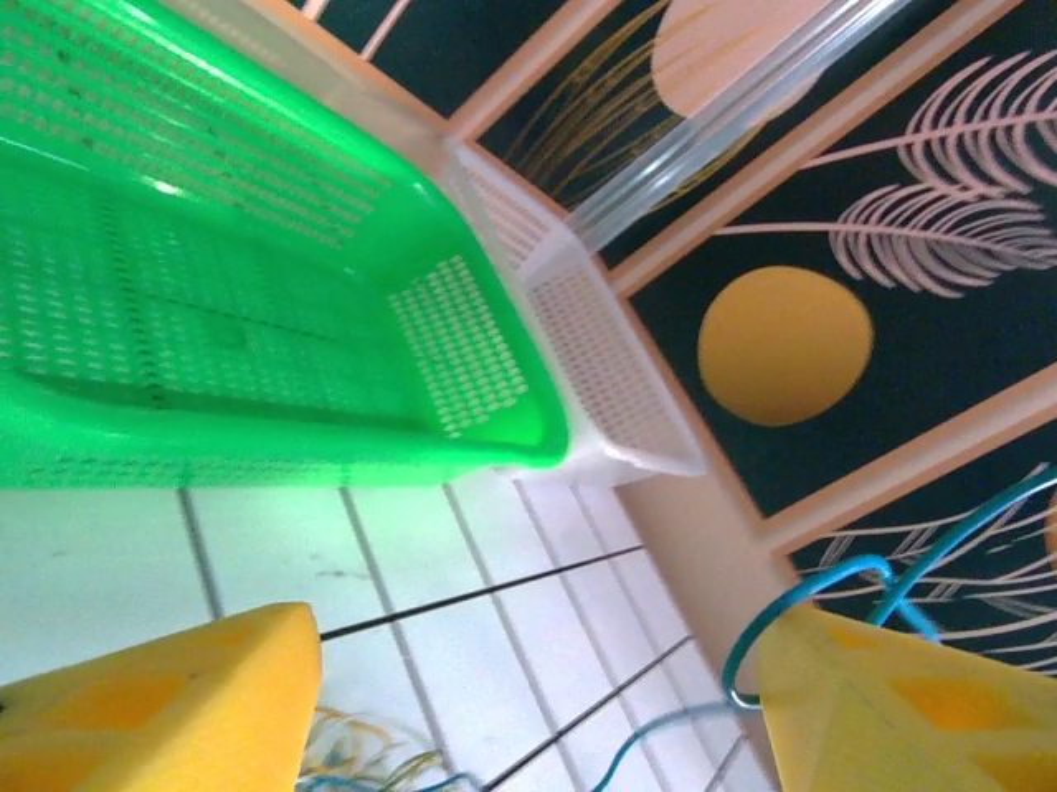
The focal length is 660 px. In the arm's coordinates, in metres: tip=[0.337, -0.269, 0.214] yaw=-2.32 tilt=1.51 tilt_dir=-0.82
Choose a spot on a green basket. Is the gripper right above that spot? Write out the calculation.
Green basket: pixel (248, 301)
Going straight down, the gripper lands: below the picture
Gap right in the picture ~ -0.055 m
Gap up in the picture ~ 0.315 m
Picture right, in the arm's axes = (cos(yaw), sin(yaw)) = (cos(-2.32), sin(-2.32)) = (-0.681, -0.732)
Picture up, in the arm's axes = (-sin(yaw), cos(yaw)) = (0.732, -0.681)
Move = gap right * picture right + gap up * picture up = -0.055 * (-0.681, -0.732) + 0.315 * (0.732, -0.681) = (0.268, -0.174) m
Goal = tip + move = (0.337, -0.269) + (0.268, -0.174) = (0.605, -0.443) m
Length of the move = sqrt(0.268**2 + (-0.174)**2) = 0.320 m
Lined up (within 0.02 m)? 0.320 >= 0.02, so no
